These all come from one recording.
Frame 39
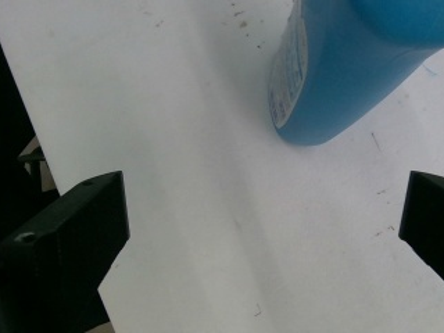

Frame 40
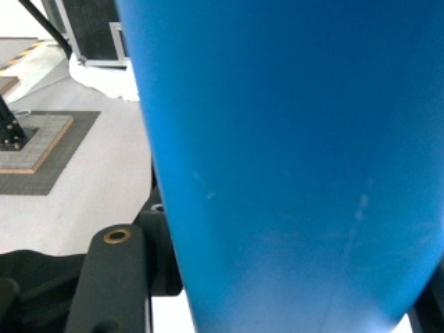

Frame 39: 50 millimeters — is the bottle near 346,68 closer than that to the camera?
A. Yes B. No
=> B
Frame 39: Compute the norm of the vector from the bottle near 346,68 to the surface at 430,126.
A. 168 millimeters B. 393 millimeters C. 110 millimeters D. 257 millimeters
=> A
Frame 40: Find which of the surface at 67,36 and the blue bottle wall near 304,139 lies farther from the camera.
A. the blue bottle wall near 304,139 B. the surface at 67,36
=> B
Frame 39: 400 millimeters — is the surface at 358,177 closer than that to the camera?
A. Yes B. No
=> A
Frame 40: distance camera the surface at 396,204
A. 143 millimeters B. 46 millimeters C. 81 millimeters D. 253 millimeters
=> B
